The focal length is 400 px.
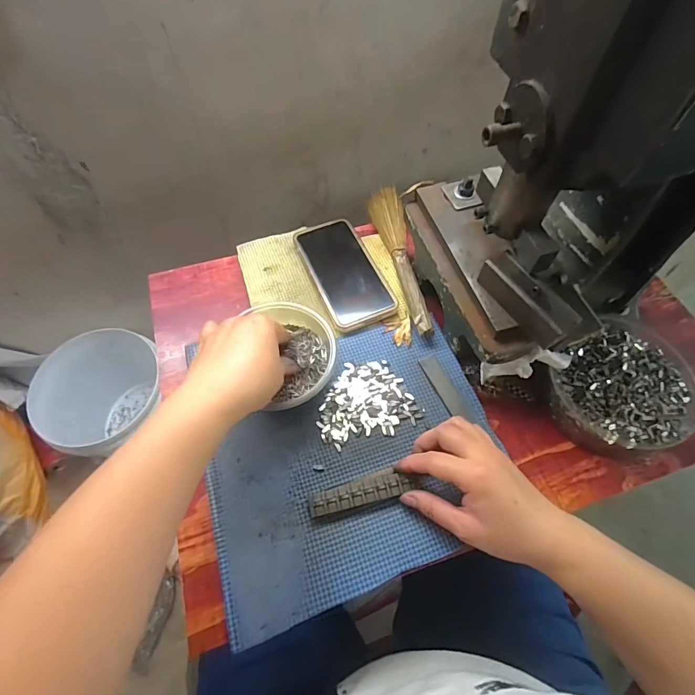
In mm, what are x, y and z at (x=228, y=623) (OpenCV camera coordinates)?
(-95, 220, 316)

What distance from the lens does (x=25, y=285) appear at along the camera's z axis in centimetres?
77.1

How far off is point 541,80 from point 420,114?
35.4 cm

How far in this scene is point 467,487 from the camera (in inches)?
12.21

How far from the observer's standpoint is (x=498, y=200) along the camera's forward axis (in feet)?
1.135

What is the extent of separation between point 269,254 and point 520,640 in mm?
509

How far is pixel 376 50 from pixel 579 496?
552 millimetres

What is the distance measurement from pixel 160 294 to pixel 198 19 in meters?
0.308

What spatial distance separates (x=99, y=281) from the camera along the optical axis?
76.6cm

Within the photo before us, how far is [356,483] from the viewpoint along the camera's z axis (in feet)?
1.166

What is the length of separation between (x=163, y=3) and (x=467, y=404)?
1.746 feet

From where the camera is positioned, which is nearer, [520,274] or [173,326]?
[520,274]

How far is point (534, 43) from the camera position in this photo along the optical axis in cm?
25.8

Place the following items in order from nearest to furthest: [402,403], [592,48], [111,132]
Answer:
[592,48] → [402,403] → [111,132]

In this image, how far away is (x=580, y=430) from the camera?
0.376 metres

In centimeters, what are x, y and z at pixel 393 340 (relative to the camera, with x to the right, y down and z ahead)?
(5.1, -0.8, 43.9)

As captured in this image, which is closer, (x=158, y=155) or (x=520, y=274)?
(x=520, y=274)

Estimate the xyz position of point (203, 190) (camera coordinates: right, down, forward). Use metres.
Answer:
(-0.229, -0.250, 0.634)

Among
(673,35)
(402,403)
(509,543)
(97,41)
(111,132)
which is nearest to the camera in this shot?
(673,35)

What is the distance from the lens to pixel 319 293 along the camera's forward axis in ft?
1.519

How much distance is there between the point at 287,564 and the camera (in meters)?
0.336

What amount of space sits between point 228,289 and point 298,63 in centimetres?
29.0

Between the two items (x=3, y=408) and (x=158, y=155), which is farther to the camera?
(x=3, y=408)
